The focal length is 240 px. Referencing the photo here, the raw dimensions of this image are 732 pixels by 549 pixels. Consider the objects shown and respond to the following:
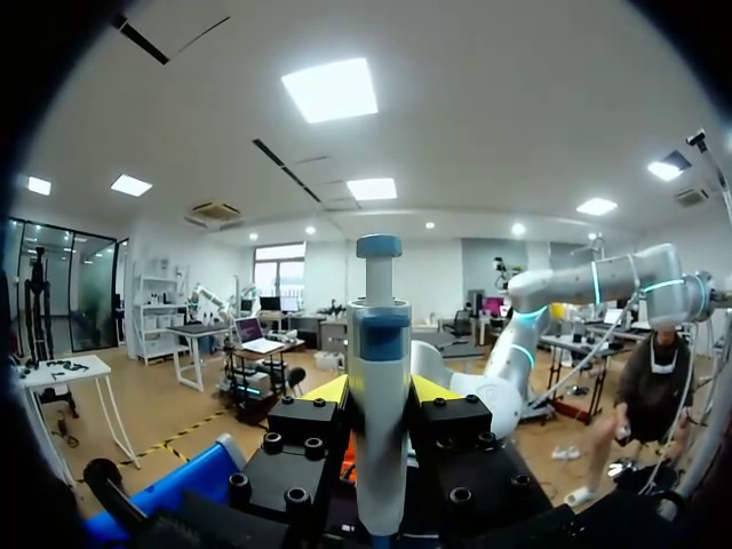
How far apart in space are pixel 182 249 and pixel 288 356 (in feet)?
10.075

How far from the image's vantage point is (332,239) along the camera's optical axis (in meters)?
5.472

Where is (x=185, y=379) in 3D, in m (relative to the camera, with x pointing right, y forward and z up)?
(-2.700, 2.424, -1.304)

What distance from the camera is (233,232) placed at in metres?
4.322

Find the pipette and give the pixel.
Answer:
[378,390]

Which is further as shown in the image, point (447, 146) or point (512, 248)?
point (512, 248)

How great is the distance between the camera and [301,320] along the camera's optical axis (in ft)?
17.299

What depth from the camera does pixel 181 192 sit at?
92.17 inches

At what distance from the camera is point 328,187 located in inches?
118.21

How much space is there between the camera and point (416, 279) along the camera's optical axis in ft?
17.519

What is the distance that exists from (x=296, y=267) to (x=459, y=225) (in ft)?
12.484

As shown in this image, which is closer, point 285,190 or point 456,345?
point 456,345

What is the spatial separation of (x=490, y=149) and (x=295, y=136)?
6.231 ft

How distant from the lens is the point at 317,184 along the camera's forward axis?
2894 millimetres

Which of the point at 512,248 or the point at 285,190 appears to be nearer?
the point at 285,190

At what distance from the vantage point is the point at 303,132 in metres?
1.781

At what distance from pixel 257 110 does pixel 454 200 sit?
2.988 meters

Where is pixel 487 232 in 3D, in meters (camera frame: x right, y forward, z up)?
(2.371, 4.811, 1.160)
